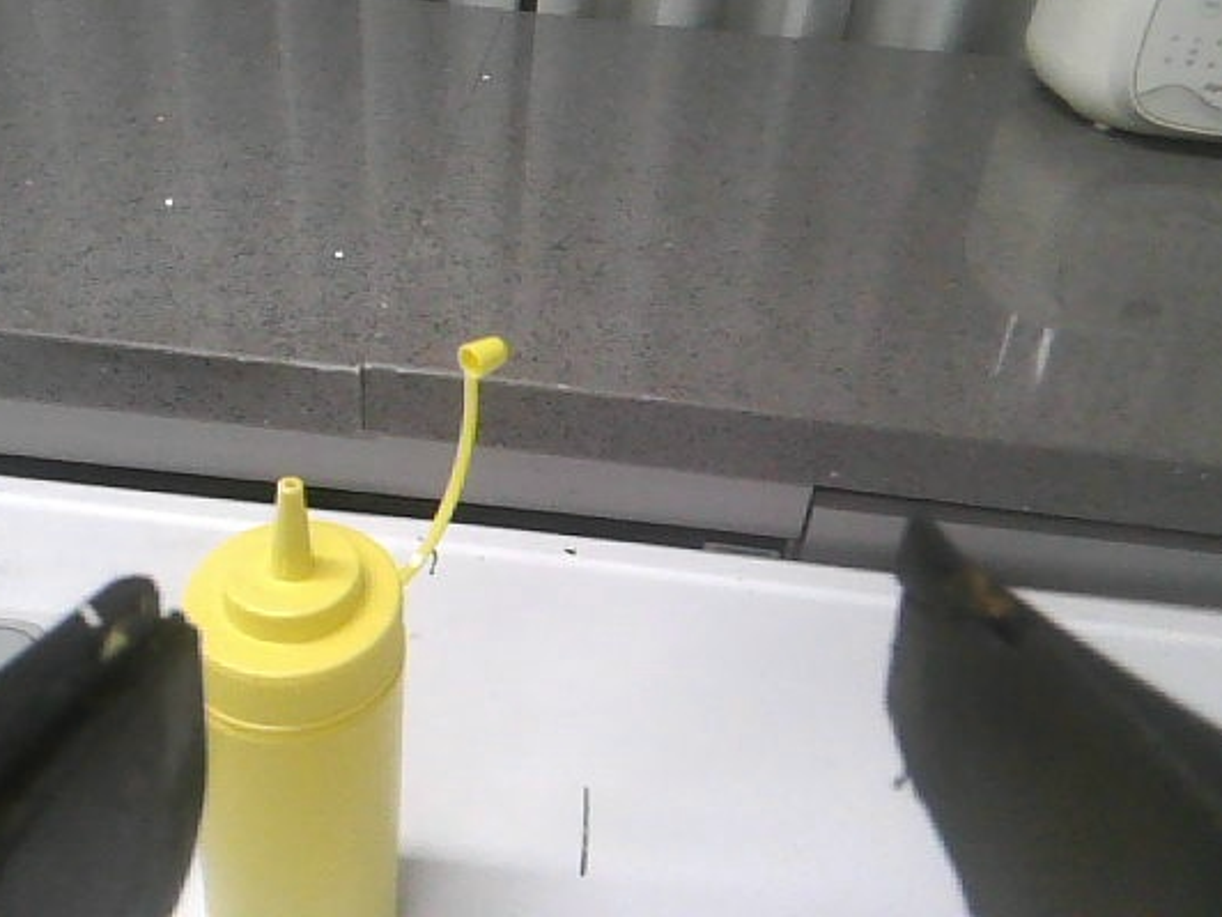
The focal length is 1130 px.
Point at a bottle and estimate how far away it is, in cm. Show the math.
Pixel: (295, 605)
Endpoints: (186, 592), (402, 636)
Apparent span = √((402 - 186)² + (636 - 592)²) = 220 px
True span ≈ 5.9 cm
Distance from the camera = focal length · true span / apparent span = 1130 · 5.9 / 220 = 30.3 cm
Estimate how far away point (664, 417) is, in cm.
52.7
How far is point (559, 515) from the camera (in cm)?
58.1
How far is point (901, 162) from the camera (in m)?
0.81
